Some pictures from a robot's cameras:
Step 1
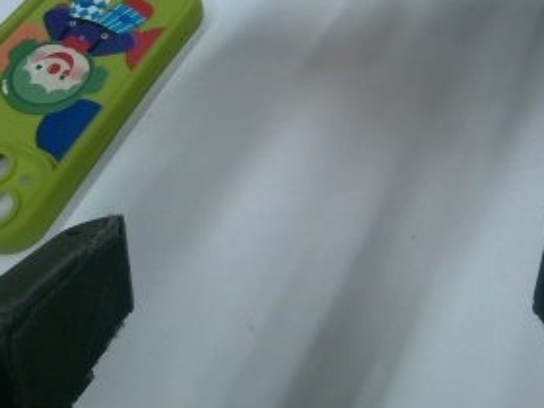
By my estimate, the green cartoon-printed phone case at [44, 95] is 186 mm from the camera.
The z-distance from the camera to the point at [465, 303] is 156 mm.
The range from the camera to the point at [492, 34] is 208 mm.
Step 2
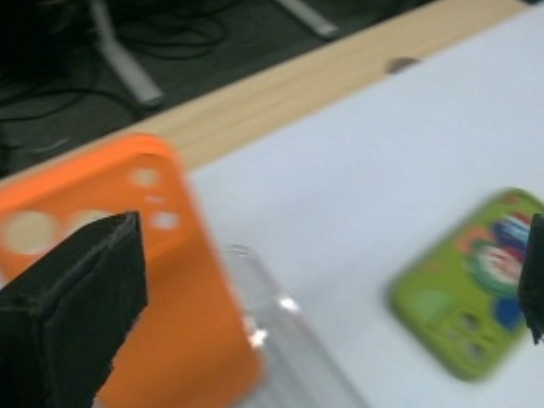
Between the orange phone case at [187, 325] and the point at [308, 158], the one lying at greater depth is the point at [308, 158].
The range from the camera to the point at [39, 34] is 1254 mm.
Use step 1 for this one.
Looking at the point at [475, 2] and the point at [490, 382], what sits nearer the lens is the point at [490, 382].
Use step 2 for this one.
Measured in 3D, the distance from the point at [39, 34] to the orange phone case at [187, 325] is 1358 mm.
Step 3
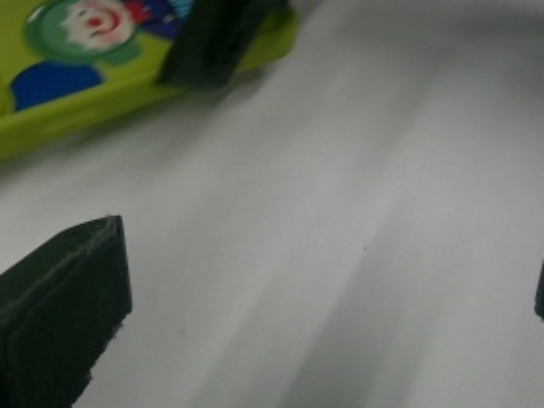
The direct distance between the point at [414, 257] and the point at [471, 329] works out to 33 mm.
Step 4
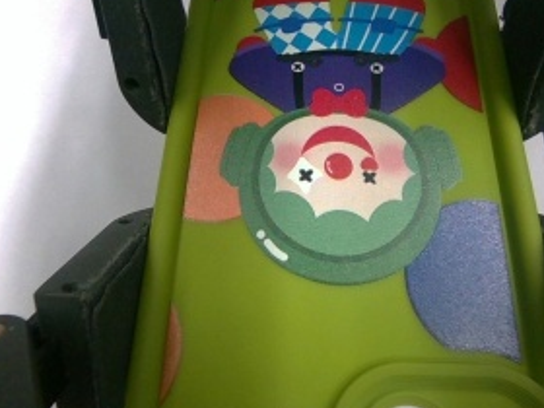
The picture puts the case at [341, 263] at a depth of 73 mm.
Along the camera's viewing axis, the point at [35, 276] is 167 mm out.
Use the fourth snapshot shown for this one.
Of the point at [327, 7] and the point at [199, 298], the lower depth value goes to the point at [199, 298].
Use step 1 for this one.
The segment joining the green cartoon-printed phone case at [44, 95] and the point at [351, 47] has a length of 142 mm.
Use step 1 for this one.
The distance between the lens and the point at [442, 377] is 146 mm.
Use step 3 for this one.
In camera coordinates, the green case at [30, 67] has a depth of 151 mm.
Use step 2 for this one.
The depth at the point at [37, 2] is 1186 mm.
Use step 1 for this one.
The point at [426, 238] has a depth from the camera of 167 mm.
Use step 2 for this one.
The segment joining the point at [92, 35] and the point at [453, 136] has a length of 1624 mm.
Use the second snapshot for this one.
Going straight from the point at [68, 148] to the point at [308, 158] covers 1160 mm.
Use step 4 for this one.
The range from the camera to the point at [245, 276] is 73 mm.
